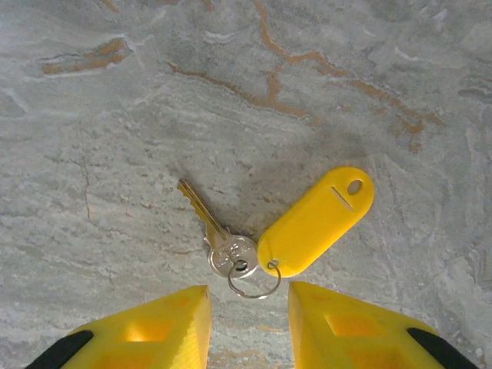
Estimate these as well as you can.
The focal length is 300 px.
Query: Is a rightward sweep from the image centre the one that risks meeting the yellow tag at pixel (339,200)?
A: yes
B: no
Result: A: yes
Query: Is the yellow tag at pixel (339,200)'s pixel column index in the image higher than the silver key at pixel (231,250)'s?
A: yes
B: no
Result: A: yes
